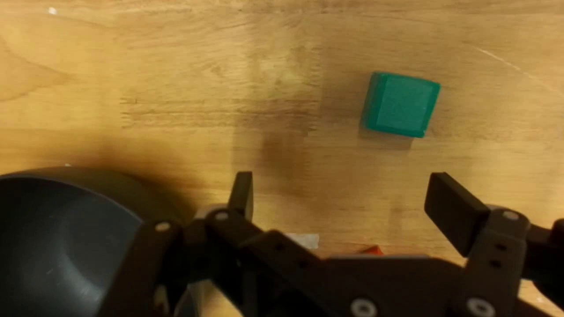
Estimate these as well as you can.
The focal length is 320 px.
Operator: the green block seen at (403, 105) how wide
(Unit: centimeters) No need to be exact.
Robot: 4 cm
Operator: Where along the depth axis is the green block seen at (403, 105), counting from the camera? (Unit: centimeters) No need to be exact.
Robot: 19 cm
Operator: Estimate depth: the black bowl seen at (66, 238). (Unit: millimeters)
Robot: 262 mm
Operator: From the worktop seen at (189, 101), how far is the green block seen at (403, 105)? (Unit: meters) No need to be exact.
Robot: 0.14 m
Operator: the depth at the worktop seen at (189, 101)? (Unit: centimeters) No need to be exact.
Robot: 23 cm
